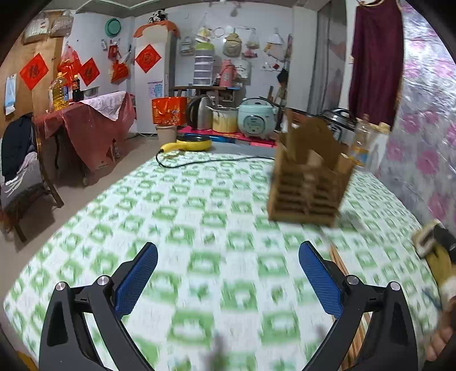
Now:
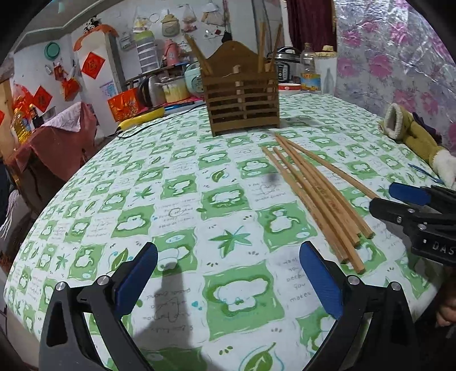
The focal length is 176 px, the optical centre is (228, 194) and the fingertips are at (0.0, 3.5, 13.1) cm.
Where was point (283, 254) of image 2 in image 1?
out of view
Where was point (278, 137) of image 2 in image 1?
[331, 247]
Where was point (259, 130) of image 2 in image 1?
[313, 228]
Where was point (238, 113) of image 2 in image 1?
[302, 207]
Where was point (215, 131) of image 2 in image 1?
[273, 217]
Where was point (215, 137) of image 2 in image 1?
[272, 226]
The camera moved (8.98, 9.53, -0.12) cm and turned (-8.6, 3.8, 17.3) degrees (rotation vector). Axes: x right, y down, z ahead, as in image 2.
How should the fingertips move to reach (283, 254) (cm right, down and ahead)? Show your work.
Same point in image 1: out of view, so can't triangulate
Depth by eye ≈ 11.5 cm
Right of the camera ≈ 3.9 cm
Down from the camera ≈ 4.2 cm
Offset = (right, down, depth) − fingertips = (3.9, 4.2, 11.5) − (0.0, 3.5, 13.1) = (3.9, 0.7, -1.6) cm
Is that point where the fingertips would close? maybe
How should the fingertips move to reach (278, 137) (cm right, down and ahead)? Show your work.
Same point in image 1: (331, 247)
Lens distortion: too large to triangulate
Depth by eye ≈ 27.1 cm
Right of the camera ≈ 8.2 cm
Down from the camera ≈ -9.4 cm
Offset = (right, down, depth) − fingertips = (8.2, -9.4, 27.1) − (0.0, 3.5, 13.1) = (8.2, -12.9, 14.0) cm
Is that point where the fingertips would close? no
